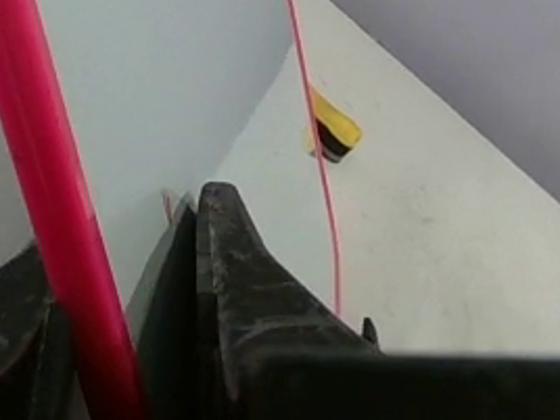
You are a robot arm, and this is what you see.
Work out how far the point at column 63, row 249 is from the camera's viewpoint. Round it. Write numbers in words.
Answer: nine centimetres
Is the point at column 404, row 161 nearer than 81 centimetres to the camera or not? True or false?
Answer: true
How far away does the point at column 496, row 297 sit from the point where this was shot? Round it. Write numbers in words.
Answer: fifty-seven centimetres
